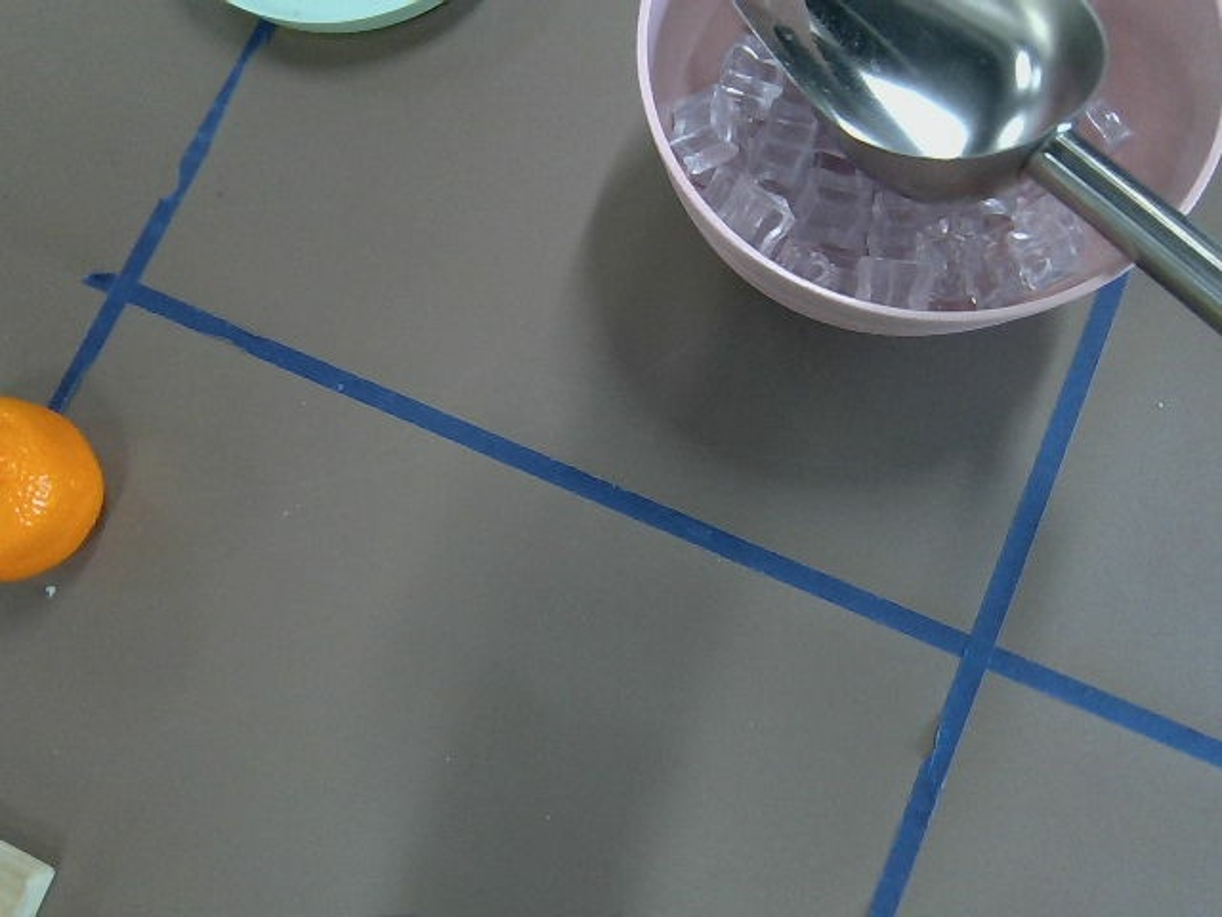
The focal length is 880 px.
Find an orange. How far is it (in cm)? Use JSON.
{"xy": [52, 488], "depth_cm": 34.4}
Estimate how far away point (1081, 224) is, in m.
0.320
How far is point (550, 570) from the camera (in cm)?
36.6
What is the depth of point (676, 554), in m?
0.365
